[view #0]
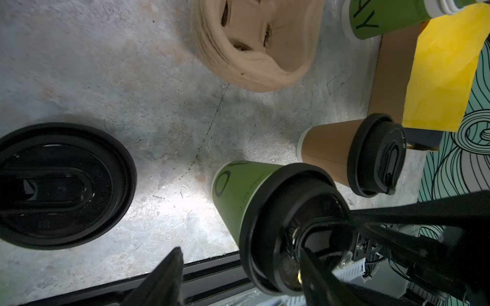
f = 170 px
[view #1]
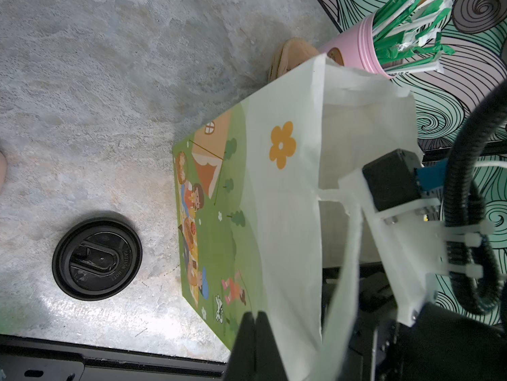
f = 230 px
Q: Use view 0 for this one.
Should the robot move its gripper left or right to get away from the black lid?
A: right
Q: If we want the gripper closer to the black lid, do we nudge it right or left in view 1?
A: left
